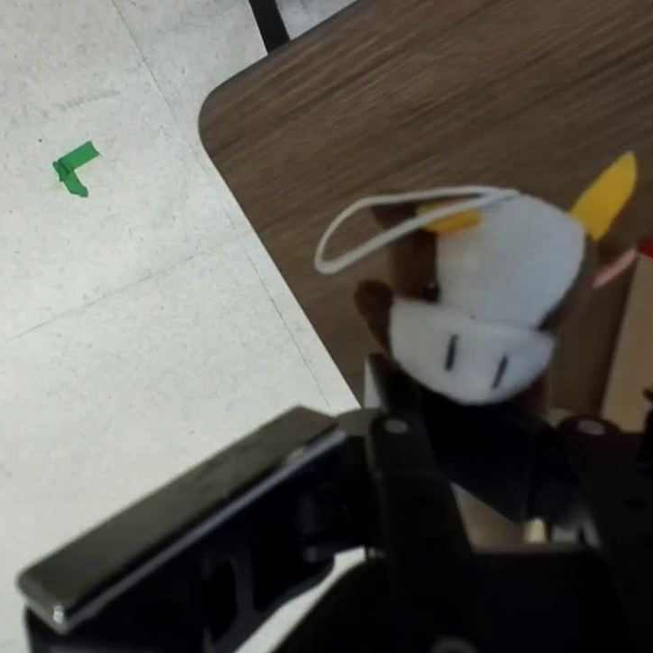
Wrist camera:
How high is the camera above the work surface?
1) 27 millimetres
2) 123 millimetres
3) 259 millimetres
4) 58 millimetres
3) 259 millimetres
